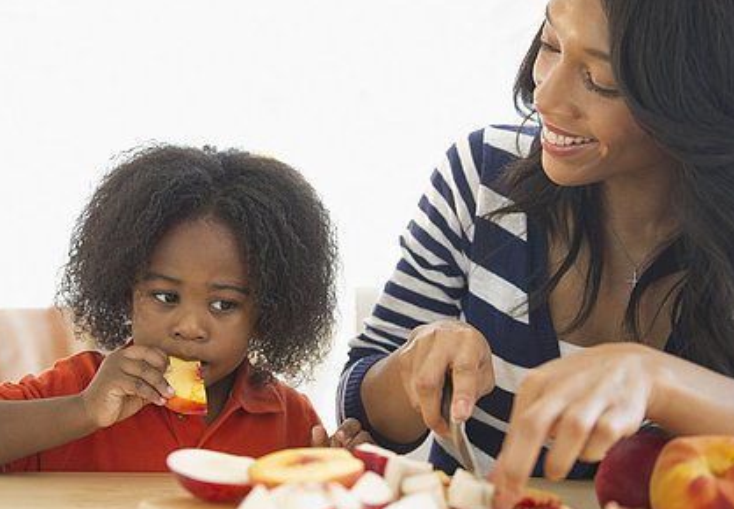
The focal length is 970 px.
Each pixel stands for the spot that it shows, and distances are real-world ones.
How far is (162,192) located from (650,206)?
756 mm

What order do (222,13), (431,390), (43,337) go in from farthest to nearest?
(222,13) → (43,337) → (431,390)

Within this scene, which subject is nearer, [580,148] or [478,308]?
[580,148]

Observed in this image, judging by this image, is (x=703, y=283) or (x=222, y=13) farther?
(x=222, y=13)

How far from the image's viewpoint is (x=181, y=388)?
1.40 m

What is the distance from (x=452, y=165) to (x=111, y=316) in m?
0.65

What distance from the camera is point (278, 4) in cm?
733

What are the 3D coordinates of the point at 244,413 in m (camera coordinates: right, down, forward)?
(-0.20, 0.26, 1.60)

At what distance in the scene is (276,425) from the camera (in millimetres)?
1616

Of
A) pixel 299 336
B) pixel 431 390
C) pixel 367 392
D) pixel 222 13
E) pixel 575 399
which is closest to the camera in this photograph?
pixel 575 399

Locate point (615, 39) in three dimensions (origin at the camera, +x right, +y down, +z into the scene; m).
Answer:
(0.29, -0.25, 1.14)

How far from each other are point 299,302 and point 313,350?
0.16 meters

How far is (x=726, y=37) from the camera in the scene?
44.9 inches

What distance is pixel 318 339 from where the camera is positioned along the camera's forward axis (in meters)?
1.80

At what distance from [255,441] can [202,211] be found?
1.26ft

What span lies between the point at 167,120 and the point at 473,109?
2.56 m

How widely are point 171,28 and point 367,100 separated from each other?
1712 millimetres

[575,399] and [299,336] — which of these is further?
[299,336]

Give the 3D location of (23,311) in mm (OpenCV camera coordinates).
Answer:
(-1514, 252, 4241)

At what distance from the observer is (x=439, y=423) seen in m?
1.10

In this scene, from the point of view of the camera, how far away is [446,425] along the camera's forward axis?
3.70ft

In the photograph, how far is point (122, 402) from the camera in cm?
138

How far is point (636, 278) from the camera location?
4.60 ft
